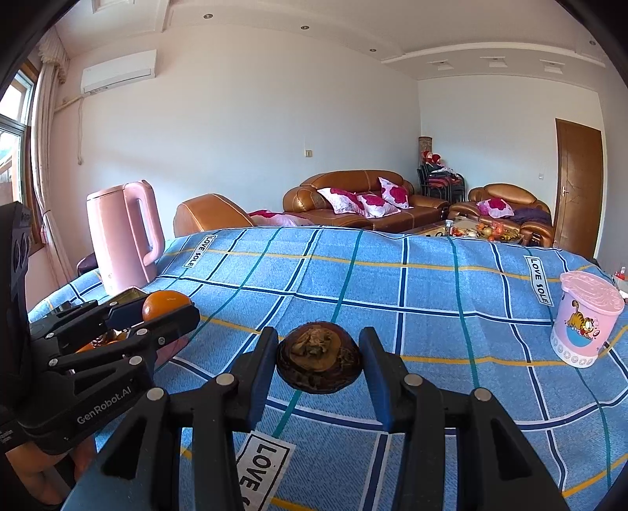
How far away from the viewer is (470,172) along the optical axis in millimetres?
3173

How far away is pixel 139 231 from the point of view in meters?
0.381

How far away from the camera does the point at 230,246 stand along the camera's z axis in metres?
0.442

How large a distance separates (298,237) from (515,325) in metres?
0.368

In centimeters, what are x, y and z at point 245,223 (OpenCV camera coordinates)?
(-35.8, -23.4, 115.7)

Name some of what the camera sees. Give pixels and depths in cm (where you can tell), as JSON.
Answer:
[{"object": "orange fruit", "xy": [163, 305], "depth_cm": 13.8}, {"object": "pink lidded cup", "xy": [585, 318]}, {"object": "dark brown mangosteen", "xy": [319, 358], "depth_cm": 10.1}]

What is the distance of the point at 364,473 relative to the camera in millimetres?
115

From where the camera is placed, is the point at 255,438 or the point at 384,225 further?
the point at 384,225

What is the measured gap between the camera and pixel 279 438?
0.479ft

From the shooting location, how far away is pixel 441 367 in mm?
191

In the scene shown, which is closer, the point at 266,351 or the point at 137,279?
the point at 266,351

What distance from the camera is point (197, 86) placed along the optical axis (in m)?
1.642

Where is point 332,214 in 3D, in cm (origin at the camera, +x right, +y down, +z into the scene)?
(14.5, -51.3, 218.2)

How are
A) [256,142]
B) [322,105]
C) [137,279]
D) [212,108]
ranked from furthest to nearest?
1. [322,105]
2. [256,142]
3. [212,108]
4. [137,279]

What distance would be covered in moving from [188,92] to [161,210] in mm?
1229

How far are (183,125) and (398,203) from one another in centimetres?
255.5

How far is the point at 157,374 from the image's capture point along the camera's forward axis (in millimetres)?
198

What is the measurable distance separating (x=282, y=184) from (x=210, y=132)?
1.002 m
